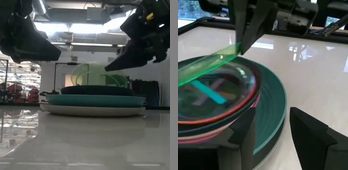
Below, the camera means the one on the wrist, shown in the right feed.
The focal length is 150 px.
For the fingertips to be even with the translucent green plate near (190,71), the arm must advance 3.0 in.
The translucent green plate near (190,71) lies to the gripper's left.
